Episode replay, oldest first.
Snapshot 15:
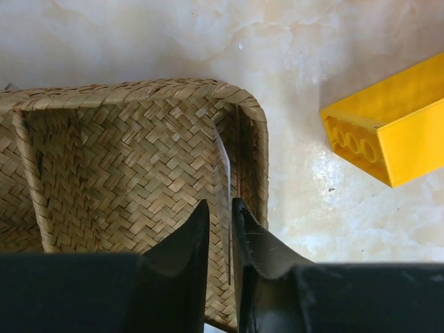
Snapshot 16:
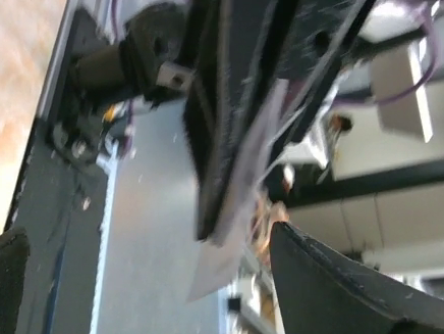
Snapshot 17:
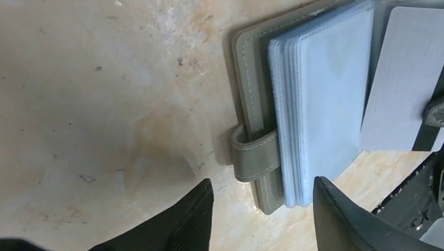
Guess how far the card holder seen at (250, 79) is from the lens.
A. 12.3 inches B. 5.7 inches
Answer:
B.
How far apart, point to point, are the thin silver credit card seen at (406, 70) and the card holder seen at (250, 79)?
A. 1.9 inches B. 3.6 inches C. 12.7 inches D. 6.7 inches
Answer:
B.
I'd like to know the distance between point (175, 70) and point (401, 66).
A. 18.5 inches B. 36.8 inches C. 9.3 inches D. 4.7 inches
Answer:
D.
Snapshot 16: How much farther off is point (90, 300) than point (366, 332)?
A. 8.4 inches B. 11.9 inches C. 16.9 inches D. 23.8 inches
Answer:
B.
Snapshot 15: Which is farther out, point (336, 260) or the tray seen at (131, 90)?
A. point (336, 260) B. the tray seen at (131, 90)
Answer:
A.
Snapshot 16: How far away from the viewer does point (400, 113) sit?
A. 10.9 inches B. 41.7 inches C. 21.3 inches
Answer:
B.
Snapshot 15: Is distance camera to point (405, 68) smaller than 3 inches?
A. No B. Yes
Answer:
A.
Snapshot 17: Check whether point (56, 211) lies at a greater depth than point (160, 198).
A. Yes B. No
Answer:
B.
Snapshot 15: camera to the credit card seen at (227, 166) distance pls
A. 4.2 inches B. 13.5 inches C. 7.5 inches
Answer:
C.
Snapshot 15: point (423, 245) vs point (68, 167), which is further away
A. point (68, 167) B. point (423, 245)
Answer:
B.
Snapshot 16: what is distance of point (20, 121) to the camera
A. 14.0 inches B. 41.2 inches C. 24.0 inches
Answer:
A.
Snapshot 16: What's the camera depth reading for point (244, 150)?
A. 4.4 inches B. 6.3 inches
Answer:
B.
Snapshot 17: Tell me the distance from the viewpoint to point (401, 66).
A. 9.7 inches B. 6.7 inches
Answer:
B.
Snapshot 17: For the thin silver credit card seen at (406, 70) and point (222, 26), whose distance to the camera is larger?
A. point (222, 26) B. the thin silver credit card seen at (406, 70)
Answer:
B.
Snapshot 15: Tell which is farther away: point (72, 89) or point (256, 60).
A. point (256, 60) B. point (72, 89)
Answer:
A.
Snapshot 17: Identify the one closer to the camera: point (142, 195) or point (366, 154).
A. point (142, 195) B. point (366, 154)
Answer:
A.
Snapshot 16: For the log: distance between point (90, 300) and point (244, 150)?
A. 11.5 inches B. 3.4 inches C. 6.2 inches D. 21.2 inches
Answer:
A.
